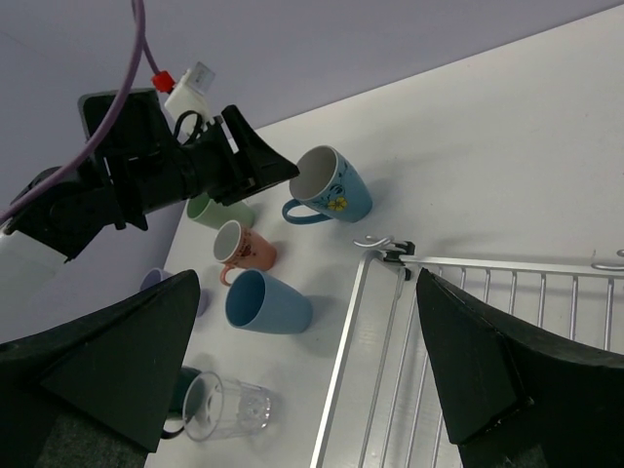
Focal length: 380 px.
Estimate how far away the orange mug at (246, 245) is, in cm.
58.8
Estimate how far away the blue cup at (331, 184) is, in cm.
51.0
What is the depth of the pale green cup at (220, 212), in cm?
66.6
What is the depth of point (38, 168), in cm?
74.5
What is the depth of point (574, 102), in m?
0.42
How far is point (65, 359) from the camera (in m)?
0.07
